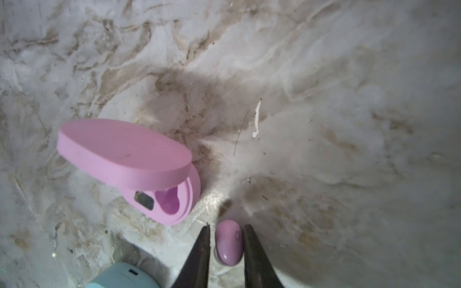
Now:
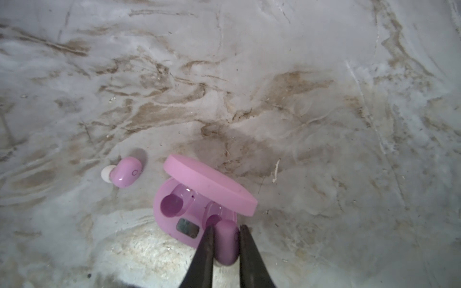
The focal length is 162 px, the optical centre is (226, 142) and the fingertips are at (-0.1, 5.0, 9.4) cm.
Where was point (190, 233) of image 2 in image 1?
[146, 204]
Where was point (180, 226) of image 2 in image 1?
[138, 197]
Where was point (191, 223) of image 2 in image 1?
[145, 195]
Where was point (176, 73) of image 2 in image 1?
[120, 22]
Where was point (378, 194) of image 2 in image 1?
out of view
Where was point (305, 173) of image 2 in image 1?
[309, 115]
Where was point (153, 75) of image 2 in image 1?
[103, 36]
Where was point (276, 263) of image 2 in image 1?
[270, 248]
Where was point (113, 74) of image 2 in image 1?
[77, 51]
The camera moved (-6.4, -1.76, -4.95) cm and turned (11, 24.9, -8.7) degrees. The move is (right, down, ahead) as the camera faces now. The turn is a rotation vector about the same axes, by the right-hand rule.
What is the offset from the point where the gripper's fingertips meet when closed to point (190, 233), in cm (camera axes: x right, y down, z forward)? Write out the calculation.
In image 1: (146, 204)
Lens distortion: small
Corrected for the turn = (146, 204) rotated by (-11, -24.9, 8.7) degrees = (-18, 257)
Disparity in x = -18 - 190 = -208 px
Pixels from centre = -18 - 226 = -244 px
Depth = (focal length * move right - pixels from centre * move ahead) / disparity = (162 * (-6.4) - (-244) * (-4.95)) / (-208) = (-1036.8 - 1207.8) / (-208) = -2244.6 / (-208) = 10.8 cm
Right of the camera ≈ -2.4 cm
Down from the camera ≈ 5.7 cm
From the fingertips = (right, down, depth) - fingertips = (-2.4, 5.7, 10.8) - (-0.1, 5.0, 9.4) = (-2.3, 0.7, 1.4) cm
Between the fingers? maybe
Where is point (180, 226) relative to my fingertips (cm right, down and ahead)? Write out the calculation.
In image 1: (138, 197)
Lens distortion: small
Corrected for the turn = (138, 197) rotated by (-11, -24.9, 8.7) degrees = (-33, 245)
Disparity in x = -33 - 180 = -213 px
Pixels from centre = -33 - 226 = -259 px
Depth = (focal length * move right - pixels from centre * move ahead) / disparity = (162 * (-6.4) - (-259) * (-4.95)) / (-213) = (-1036.8 - 1282.05) / (-213) = -2318.85 / (-213) = 10.9 cm
Right of the camera ≈ -3.1 cm
Down from the camera ≈ 5.3 cm
From the fingertips = (right, down, depth) - fingertips = (-3.1, 5.3, 10.9) - (-0.1, 5.0, 9.4) = (-3.0, 0.3, 1.5) cm
Between the fingers? maybe
